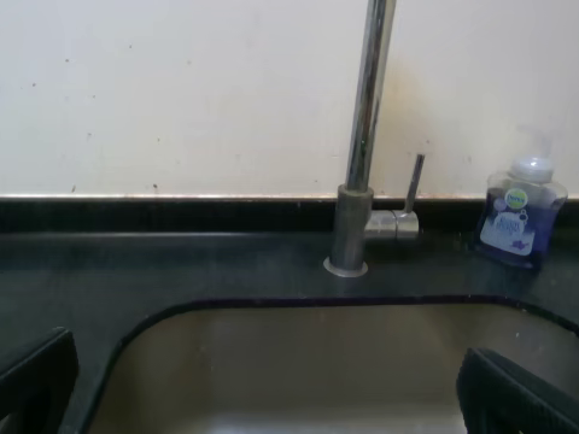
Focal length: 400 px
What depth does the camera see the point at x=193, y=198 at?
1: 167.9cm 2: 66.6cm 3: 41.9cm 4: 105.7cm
3: 41.9cm

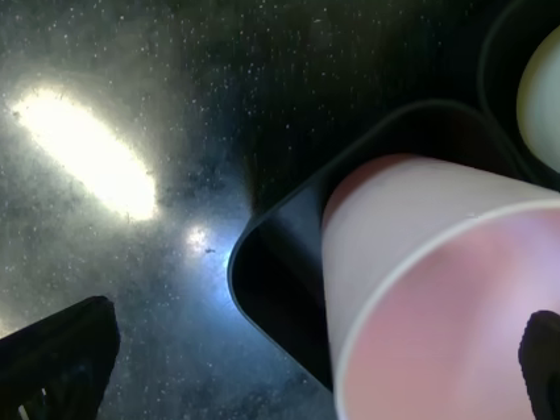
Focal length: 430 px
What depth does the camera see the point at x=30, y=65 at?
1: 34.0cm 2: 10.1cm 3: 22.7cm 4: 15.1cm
4: 15.1cm

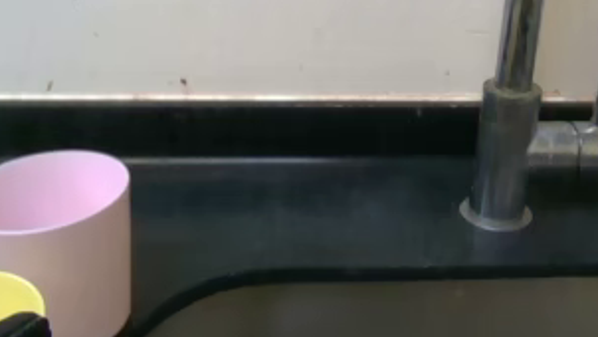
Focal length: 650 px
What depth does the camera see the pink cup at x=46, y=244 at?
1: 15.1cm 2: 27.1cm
2: 27.1cm

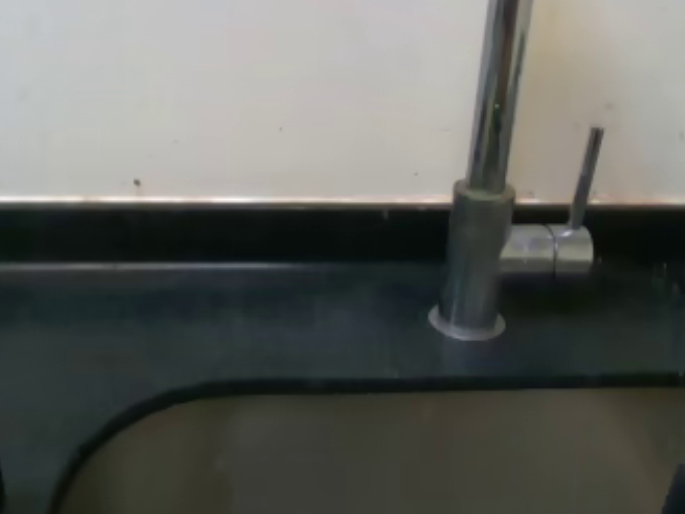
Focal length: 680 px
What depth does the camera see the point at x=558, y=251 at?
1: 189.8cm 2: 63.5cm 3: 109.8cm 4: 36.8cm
4: 36.8cm

